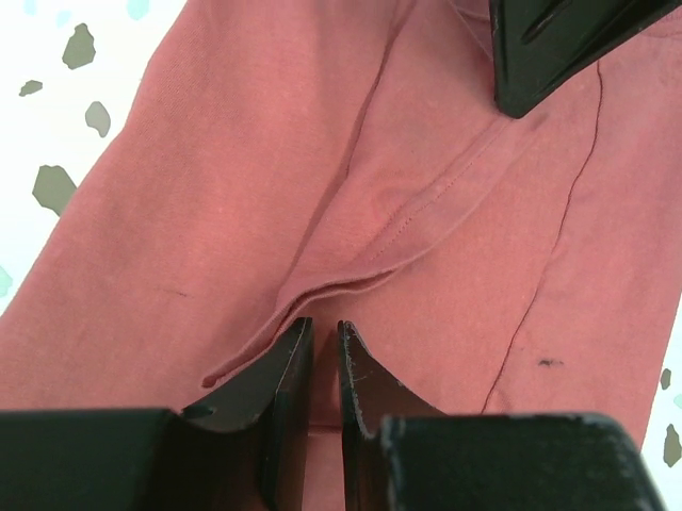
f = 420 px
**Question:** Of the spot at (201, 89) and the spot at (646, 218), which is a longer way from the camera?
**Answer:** the spot at (646, 218)

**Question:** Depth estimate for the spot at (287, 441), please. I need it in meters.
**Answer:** 0.080 meters

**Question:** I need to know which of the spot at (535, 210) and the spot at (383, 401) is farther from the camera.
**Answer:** the spot at (535, 210)

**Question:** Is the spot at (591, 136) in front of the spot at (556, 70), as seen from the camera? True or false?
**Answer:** false

